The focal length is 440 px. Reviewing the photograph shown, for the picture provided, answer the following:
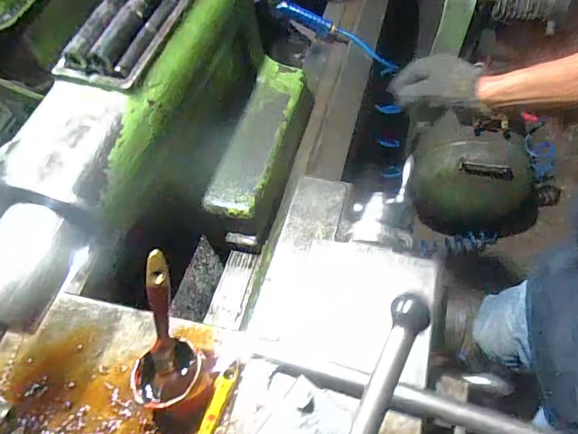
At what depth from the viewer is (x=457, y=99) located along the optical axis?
0.540 m

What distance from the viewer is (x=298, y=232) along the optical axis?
23.84 inches

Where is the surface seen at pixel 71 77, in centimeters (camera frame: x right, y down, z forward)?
(-20.4, -13.5, 44.9)

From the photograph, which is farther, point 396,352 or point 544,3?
point 544,3

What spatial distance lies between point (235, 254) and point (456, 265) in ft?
3.198

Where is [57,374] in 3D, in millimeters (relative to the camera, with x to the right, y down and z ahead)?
(-236, 163, 500)

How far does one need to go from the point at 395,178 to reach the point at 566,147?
2.731ft

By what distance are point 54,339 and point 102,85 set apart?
0.281m

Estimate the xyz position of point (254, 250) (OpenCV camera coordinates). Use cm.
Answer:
(-4.6, 4.8, 65.7)

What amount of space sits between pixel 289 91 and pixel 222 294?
1.086 ft

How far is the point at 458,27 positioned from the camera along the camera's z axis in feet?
3.241

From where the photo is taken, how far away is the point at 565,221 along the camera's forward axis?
54.62 inches

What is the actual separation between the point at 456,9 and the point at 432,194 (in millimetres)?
539

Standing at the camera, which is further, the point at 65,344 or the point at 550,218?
the point at 550,218

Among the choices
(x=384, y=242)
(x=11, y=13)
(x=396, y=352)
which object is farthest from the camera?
(x=11, y=13)

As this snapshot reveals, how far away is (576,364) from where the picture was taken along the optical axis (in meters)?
0.501

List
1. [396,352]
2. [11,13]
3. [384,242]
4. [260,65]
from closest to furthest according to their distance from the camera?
[396,352]
[384,242]
[260,65]
[11,13]

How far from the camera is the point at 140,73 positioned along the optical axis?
45.4 centimetres

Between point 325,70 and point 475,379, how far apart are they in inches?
25.69

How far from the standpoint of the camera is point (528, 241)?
141.2 centimetres

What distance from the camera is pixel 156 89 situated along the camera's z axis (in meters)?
0.464

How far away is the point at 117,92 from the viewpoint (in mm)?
441

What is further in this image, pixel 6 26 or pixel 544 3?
pixel 6 26
